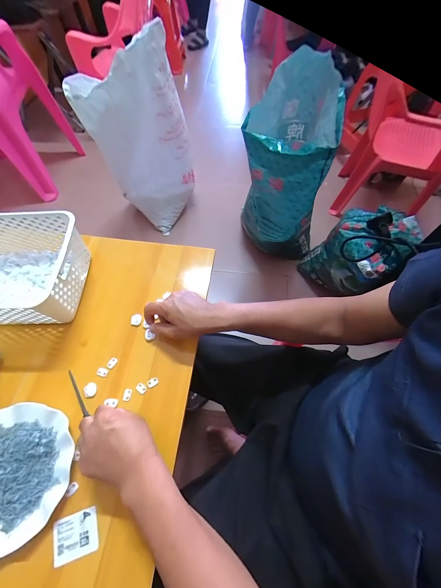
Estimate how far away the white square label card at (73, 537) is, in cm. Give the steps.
Endpoints: (94, 506), (54, 567)
Actual size ≈ 10.3 cm
Size in the image = sqrt((94 - 54)^2 + (567 - 506)^2) = 73 px
Focal length ≈ 250 px
Distance = focal length * actual size / size in the image = 250 * 10.3 / 73 = 35.3 cm
